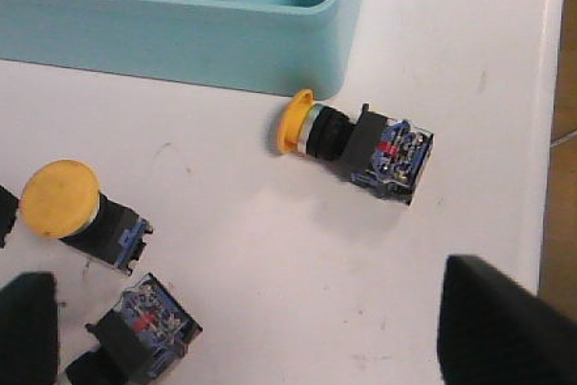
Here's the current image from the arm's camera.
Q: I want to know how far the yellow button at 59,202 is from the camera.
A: 31.6 centimeters
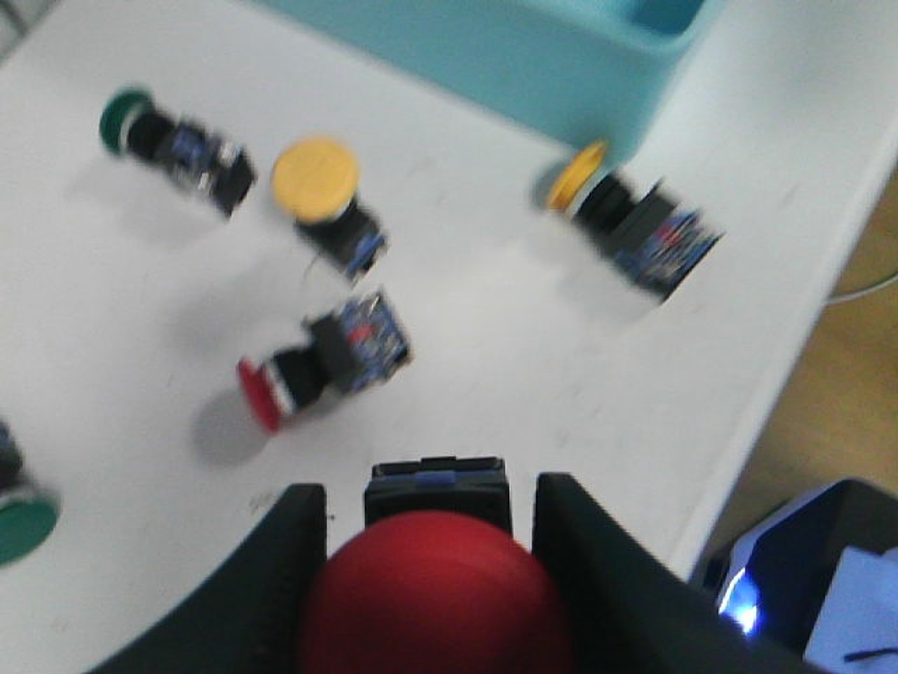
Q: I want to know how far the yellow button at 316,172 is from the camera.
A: 31.1 centimeters
